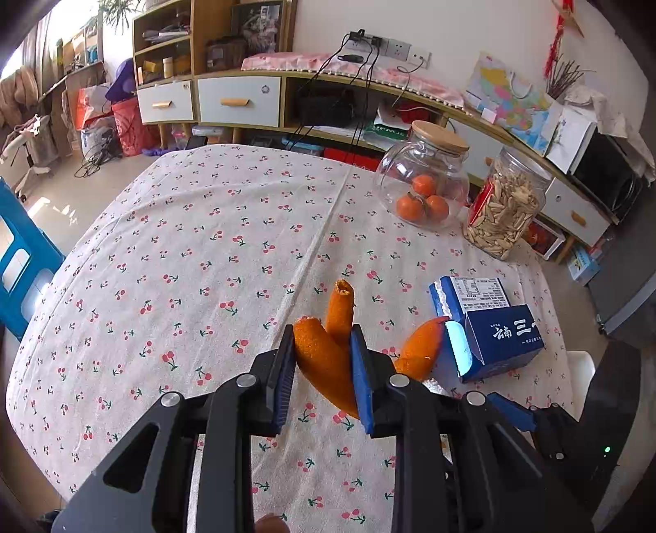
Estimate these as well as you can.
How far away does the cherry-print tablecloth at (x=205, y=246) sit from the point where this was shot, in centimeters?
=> 26.5 cm
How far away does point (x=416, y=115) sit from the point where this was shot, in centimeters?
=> 70.1 cm
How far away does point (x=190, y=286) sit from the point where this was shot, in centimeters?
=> 23.1 cm
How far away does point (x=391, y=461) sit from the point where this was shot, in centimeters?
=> 15.5 cm
